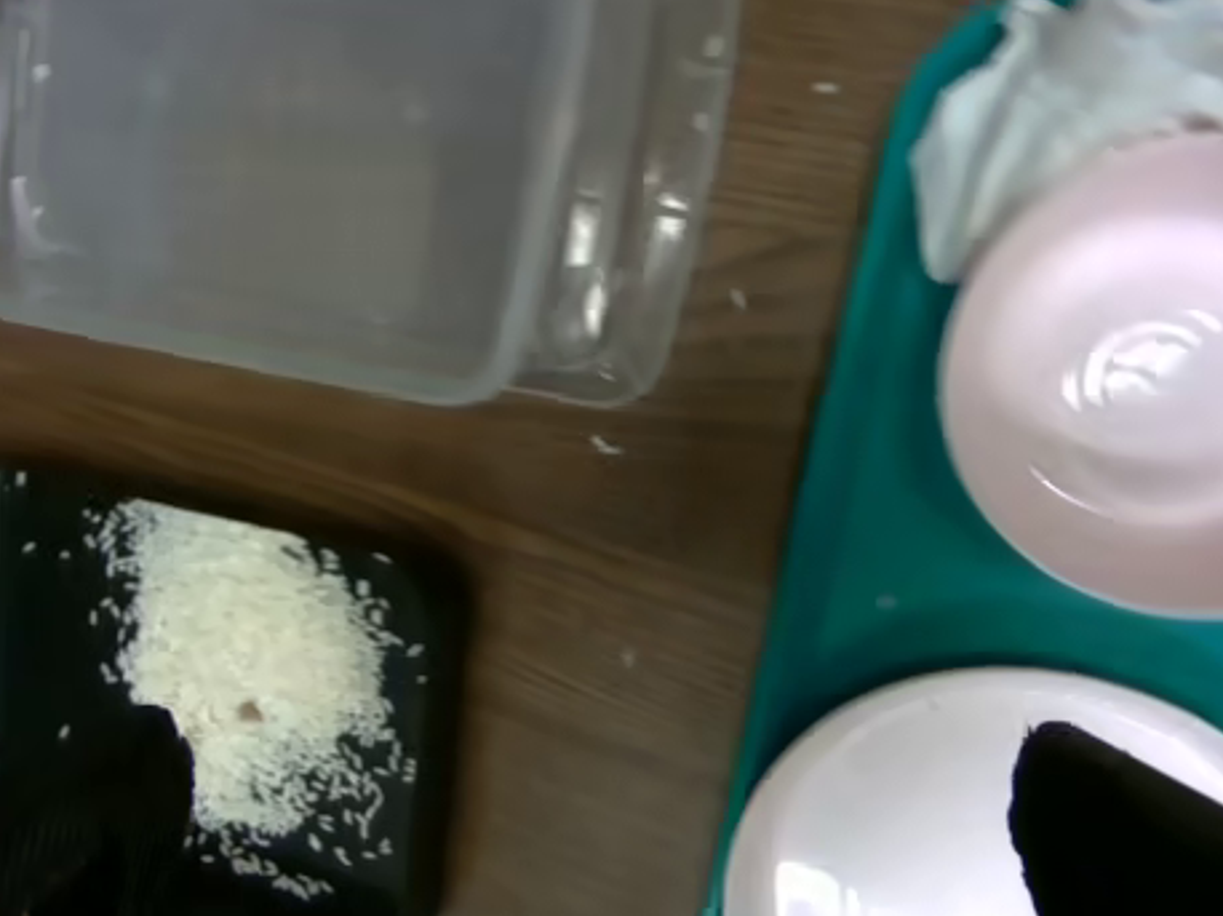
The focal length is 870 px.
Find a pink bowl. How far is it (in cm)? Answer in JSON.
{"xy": [1197, 372], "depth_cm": 25.1}
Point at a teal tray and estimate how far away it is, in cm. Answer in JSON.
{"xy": [911, 596], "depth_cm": 28.6}
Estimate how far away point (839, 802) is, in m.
0.295
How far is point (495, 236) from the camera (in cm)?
31.7
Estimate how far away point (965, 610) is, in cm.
28.1
